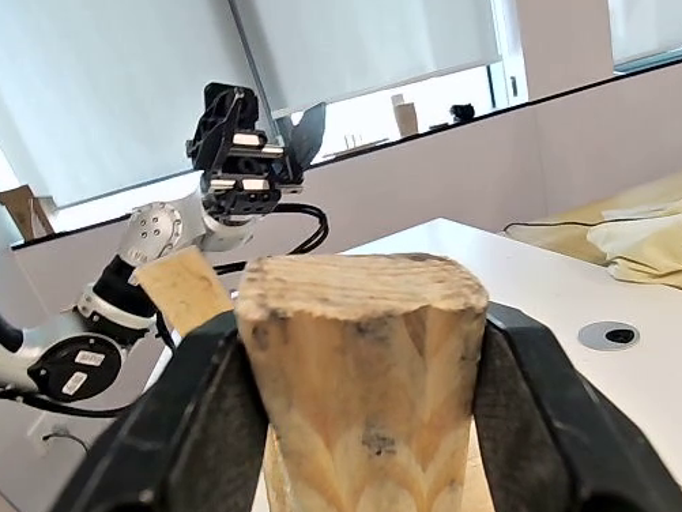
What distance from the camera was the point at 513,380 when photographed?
0.062 meters

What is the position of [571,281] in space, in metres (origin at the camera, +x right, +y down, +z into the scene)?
(0.330, 0.036, 0.577)

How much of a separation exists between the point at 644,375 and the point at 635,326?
0.299ft

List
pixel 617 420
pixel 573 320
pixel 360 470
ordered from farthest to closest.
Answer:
pixel 573 320 > pixel 360 470 > pixel 617 420

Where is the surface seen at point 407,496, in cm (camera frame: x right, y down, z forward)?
(1.4, 4.9, 8.0)

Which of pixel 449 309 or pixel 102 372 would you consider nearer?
pixel 449 309

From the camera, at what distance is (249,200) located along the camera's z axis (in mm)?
352

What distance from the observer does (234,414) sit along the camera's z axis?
6.7 cm

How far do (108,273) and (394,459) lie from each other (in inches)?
15.60

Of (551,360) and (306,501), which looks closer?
(551,360)

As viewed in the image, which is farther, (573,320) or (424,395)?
(573,320)

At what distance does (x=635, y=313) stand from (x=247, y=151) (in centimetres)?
45.1

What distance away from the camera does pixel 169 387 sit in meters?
0.062

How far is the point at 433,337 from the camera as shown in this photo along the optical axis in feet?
0.224

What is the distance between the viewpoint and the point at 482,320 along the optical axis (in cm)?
7.1

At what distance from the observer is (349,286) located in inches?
2.91

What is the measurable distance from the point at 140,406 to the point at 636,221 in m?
0.670

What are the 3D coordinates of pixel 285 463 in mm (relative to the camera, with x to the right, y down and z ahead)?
(-11, 42, 80)

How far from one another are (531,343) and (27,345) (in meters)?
0.441

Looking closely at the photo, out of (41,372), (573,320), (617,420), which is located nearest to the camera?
(617,420)

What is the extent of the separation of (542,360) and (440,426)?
0.080 ft

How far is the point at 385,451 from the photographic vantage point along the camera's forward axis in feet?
0.250

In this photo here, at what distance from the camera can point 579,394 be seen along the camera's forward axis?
0.056 metres
